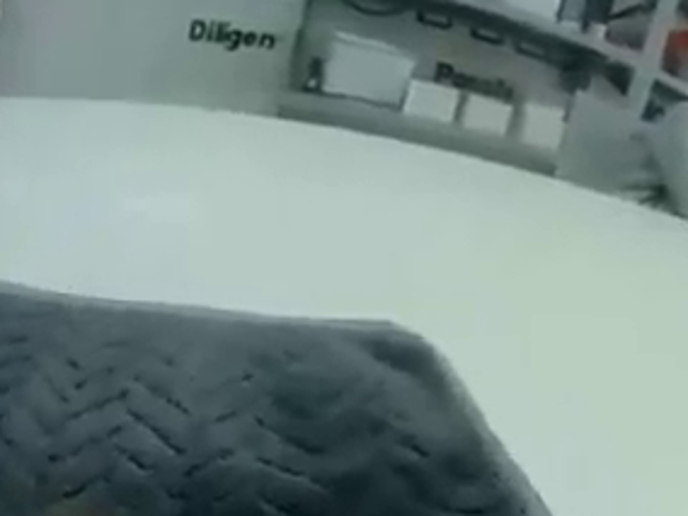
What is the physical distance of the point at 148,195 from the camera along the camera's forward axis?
431 millimetres

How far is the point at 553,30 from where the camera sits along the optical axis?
6.013 ft

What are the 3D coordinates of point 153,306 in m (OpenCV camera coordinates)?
(-0.096, 0.021, 0.246)

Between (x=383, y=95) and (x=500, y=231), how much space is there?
1.774 metres

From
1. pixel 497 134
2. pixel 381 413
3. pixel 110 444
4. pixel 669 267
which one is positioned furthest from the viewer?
pixel 497 134

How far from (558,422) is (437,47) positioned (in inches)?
98.60

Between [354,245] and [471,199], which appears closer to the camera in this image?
[354,245]

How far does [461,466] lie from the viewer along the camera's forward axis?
0.161m

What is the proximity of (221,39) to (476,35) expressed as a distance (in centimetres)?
126.7

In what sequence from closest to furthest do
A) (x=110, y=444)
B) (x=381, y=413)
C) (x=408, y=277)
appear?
(x=110, y=444)
(x=381, y=413)
(x=408, y=277)

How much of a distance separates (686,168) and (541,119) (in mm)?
1190

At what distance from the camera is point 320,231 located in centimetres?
41.8

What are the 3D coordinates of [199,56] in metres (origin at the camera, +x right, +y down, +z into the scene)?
(-0.761, -1.008, 2.391)

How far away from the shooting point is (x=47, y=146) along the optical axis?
0.547 meters

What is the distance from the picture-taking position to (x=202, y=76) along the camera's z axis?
2433 millimetres

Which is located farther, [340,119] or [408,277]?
[340,119]

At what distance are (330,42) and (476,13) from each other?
0.810 meters

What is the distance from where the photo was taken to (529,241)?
51.8cm

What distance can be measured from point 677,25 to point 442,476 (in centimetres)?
315.5

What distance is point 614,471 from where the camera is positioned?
0.638 feet

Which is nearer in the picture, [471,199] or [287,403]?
[287,403]

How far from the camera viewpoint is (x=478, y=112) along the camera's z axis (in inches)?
86.76

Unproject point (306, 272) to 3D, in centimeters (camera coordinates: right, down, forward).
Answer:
(-2.5, 0.9, 33.7)
